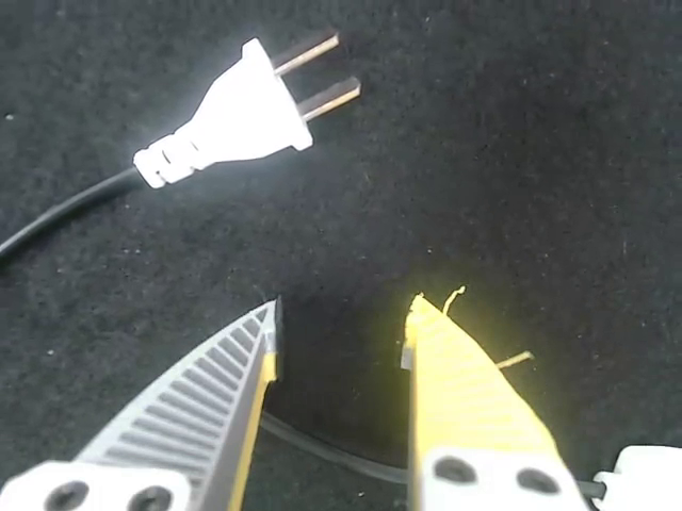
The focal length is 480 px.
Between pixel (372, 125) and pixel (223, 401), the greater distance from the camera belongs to pixel (372, 125).
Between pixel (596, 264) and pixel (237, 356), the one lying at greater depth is pixel (596, 264).
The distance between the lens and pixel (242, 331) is 110 millimeters.
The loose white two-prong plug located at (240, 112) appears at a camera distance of 107 millimeters.
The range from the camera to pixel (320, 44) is 119 millimeters.
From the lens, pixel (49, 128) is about 113 millimeters away.
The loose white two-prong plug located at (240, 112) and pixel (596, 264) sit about 112 millimeters from each other.
